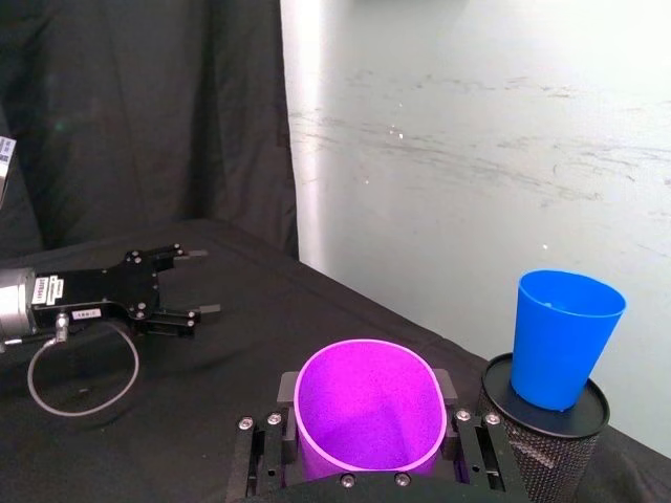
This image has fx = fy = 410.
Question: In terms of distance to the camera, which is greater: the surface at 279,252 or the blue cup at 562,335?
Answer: The surface at 279,252

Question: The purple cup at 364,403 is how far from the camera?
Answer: 0.168 m

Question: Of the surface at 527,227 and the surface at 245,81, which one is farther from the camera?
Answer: The surface at 245,81

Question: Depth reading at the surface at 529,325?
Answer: 0.264 m

